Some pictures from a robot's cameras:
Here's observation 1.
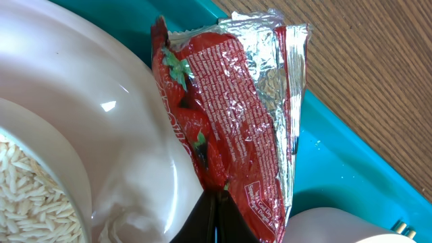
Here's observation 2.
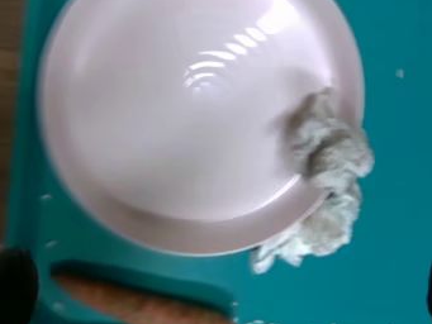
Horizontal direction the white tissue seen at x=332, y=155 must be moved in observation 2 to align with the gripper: left.
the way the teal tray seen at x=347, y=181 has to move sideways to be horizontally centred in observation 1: left.
